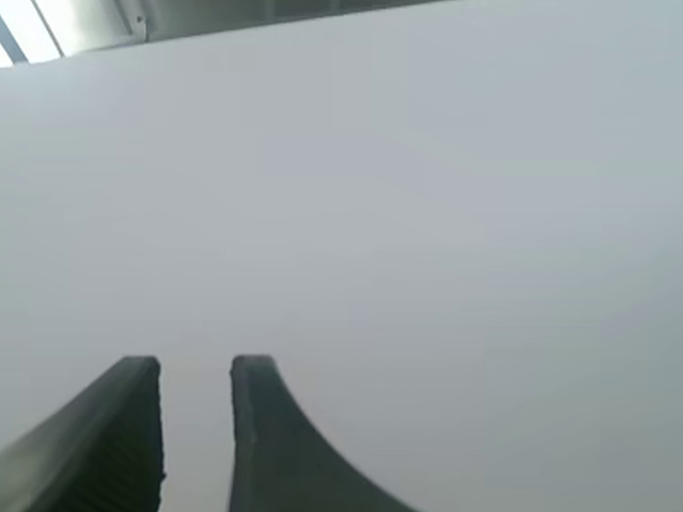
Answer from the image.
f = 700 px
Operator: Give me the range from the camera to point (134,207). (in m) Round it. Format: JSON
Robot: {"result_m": 0.55}
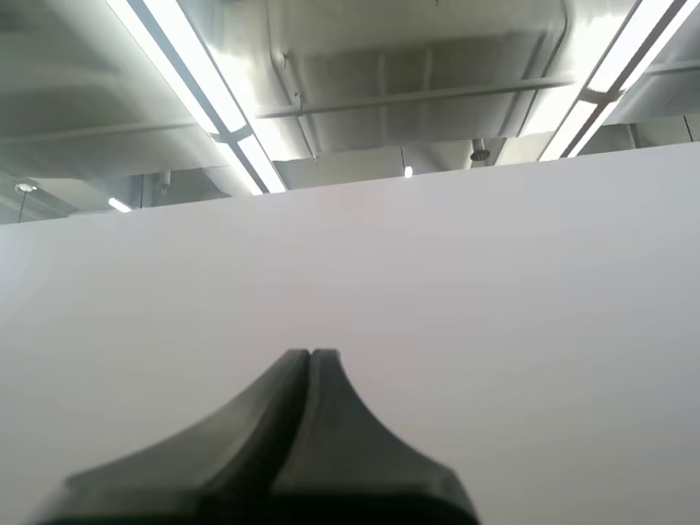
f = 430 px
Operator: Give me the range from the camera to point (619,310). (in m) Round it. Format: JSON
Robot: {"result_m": 0.46}
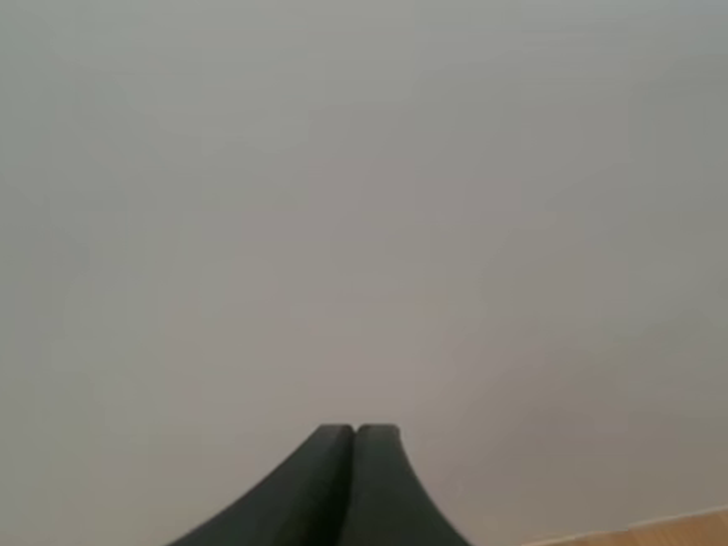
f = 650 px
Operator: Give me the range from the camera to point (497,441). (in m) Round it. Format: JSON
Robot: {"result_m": 0.46}
